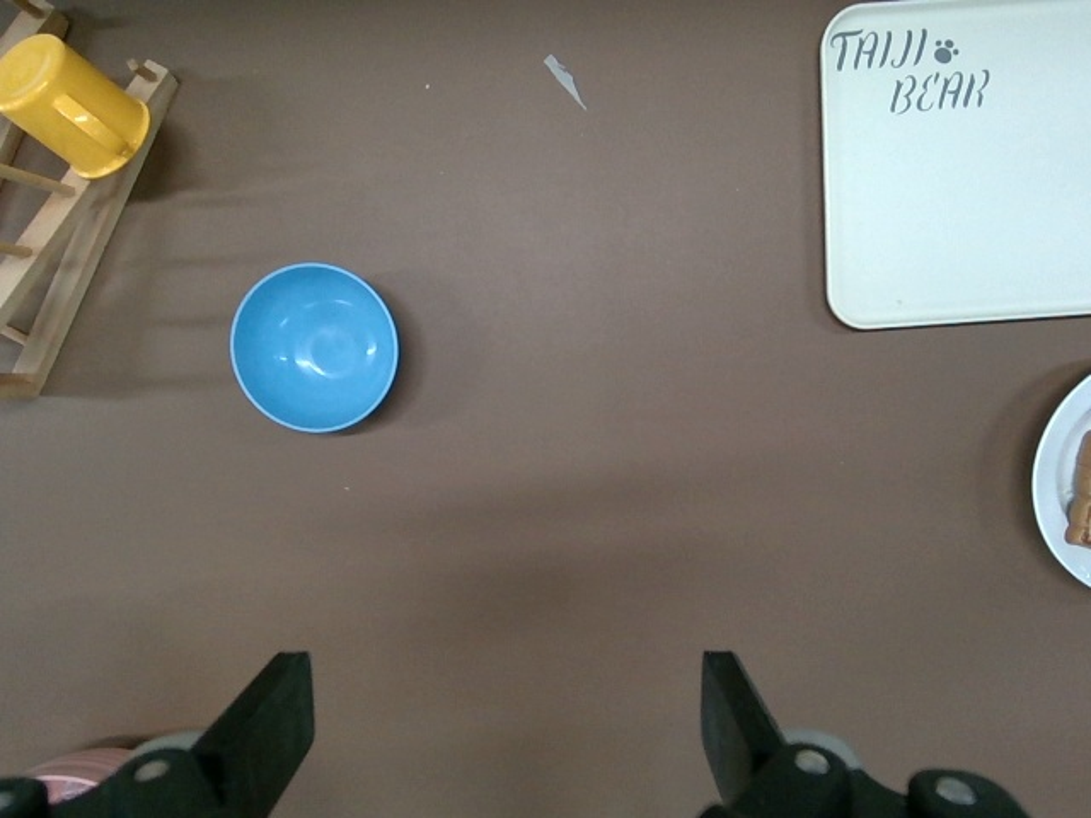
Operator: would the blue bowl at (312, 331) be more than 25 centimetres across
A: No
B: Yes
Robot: A: No
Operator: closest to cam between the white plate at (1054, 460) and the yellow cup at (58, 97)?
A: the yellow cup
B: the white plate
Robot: A: the yellow cup
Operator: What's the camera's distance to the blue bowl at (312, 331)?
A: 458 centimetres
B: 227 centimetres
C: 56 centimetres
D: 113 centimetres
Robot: C: 56 centimetres
